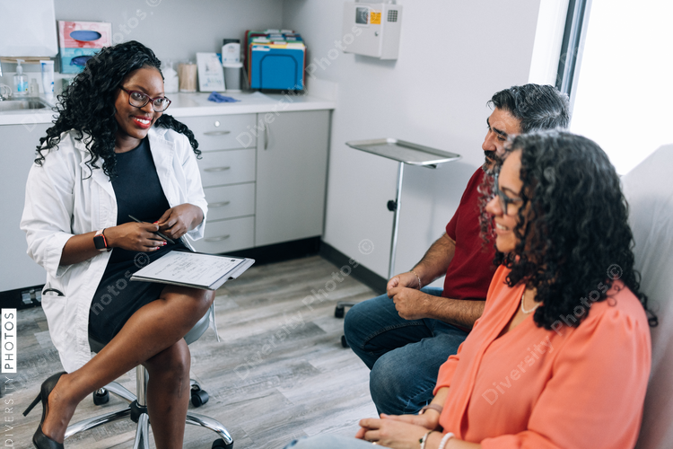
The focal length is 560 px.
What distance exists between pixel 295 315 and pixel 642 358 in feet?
6.63

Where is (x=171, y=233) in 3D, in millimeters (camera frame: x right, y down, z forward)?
(-473, 25, 1615)

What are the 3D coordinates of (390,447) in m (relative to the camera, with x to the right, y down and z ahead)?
(0.11, 0.43, 1.09)

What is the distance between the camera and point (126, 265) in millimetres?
1620

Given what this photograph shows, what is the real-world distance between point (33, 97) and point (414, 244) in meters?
1.98

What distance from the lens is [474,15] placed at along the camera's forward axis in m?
2.27

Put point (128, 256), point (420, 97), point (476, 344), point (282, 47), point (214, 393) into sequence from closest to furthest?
1. point (476, 344)
2. point (128, 256)
3. point (214, 393)
4. point (420, 97)
5. point (282, 47)

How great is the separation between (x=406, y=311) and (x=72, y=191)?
99 cm

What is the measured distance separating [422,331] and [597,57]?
4.00 ft

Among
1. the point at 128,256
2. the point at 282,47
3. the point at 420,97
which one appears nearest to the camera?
the point at 128,256

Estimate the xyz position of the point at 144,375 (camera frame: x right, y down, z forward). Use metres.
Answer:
(-0.59, 0.46, 1.72)

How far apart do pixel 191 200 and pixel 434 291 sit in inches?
32.9

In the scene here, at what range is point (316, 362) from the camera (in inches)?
93.4

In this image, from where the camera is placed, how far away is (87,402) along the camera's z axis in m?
2.00

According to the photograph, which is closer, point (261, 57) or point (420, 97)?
point (420, 97)

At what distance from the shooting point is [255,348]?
2424 millimetres

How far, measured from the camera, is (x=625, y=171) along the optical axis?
6.50 ft

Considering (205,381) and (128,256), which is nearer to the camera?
(128,256)

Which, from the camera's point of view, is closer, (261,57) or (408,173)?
(408,173)

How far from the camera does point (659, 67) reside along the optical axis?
6.07 ft

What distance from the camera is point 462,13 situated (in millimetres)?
2320

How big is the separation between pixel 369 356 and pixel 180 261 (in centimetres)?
66

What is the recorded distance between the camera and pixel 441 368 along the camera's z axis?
1310 millimetres
